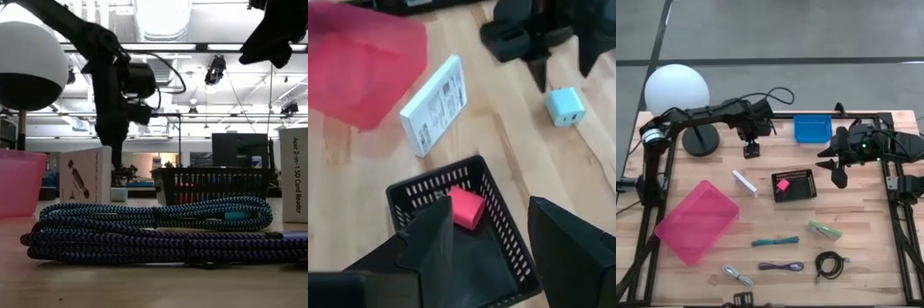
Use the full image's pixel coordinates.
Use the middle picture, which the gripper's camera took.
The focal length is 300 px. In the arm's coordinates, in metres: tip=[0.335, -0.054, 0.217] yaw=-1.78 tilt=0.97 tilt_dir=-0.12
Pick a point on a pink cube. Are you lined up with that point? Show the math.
Pink cube: pixel (466, 207)
Where the gripper would land if lowered straight down: (506, 302)
Offset right in the image ≈ -0.037 m
Offset up in the image ≈ 0.099 m
Image right, in the arm's axes = (cos(yaw), sin(yaw)) = (cos(-1.78), sin(-1.78)) = (-0.208, -0.978)
Image up, in the arm's axes = (-sin(yaw), cos(yaw)) = (0.978, -0.208)
Move = offset right × image right + offset up × image up = -0.037 × (-0.208, -0.978) + 0.099 × (0.978, -0.208) = (0.105, 0.016) m
Goal = tip + move = (0.335, -0.054) + (0.105, 0.016) = (0.440, -0.038) m
Distance to move = √(0.105² + 0.016²) = 0.106 m
Lined up (within 0.02 m)? 0.106 ≥ 0.02, so no
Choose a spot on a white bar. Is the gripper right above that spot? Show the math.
White bar: pixel (434, 106)
Where the gripper would land if lowered straight down: (506, 302)
Offset right in the image ≈ -0.076 m
Offset up in the image ≈ 0.228 m
Image right, in the arm's axes = (cos(yaw), sin(yaw)) = (cos(-1.78), sin(-1.78)) = (-0.208, -0.978)
Image up, in the arm's axes = (-sin(yaw), cos(yaw)) = (0.978, -0.208)
Move = offset right × image right + offset up × image up = -0.076 × (-0.208, -0.978) + 0.228 × (0.978, -0.208) = (0.239, 0.027) m
Goal = tip + move = (0.335, -0.054) + (0.239, 0.027) = (0.574, -0.027) m
Distance to move = √(0.239² + 0.027²) = 0.241 m
Lined up (within 0.02 m)? 0.241 ≥ 0.02, so no
